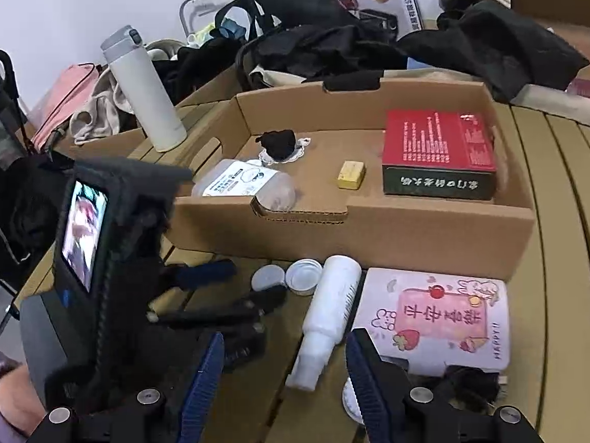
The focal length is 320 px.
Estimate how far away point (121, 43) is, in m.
0.338
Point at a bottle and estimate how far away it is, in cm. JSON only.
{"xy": [326, 311], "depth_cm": 20.1}
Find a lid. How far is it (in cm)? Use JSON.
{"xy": [268, 276], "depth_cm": 25.1}
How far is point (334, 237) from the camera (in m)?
0.213
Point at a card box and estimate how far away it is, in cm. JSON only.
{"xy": [439, 322], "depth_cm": 18.0}
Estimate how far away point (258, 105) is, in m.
0.377
